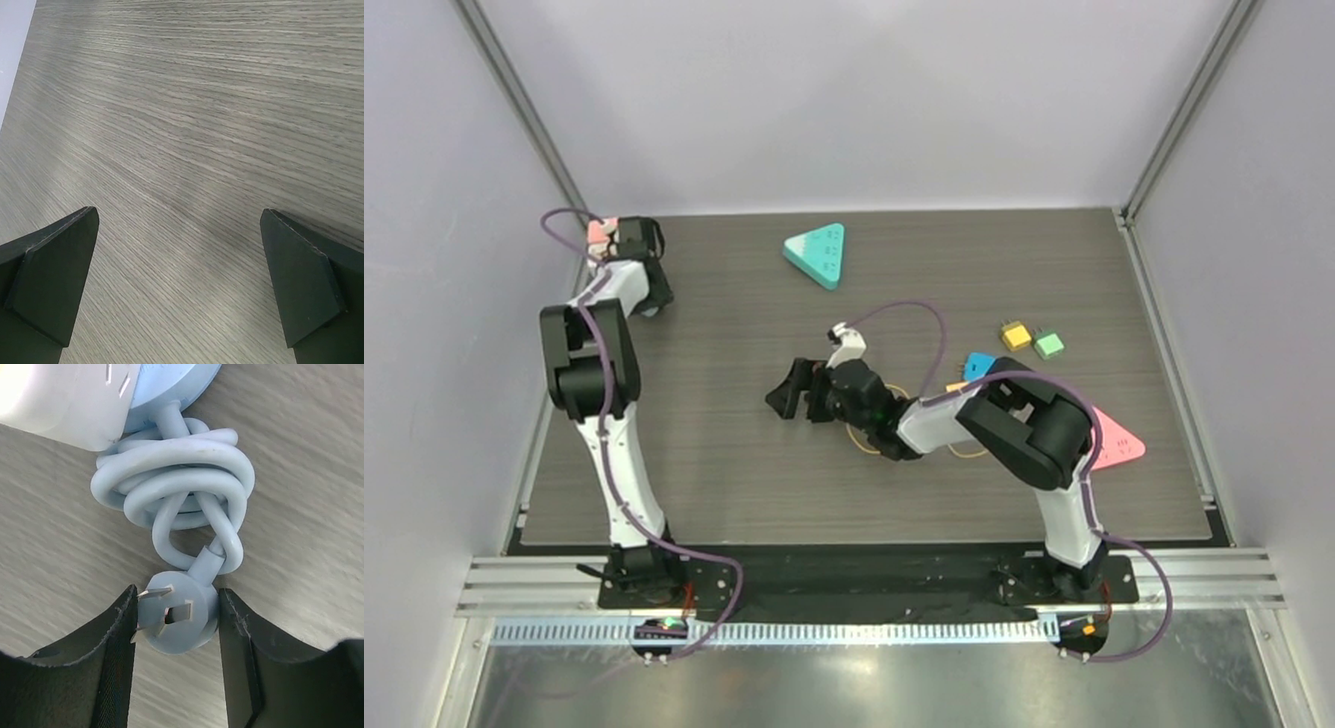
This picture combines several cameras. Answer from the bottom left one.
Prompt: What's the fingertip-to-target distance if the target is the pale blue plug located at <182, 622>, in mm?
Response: About 22 mm.

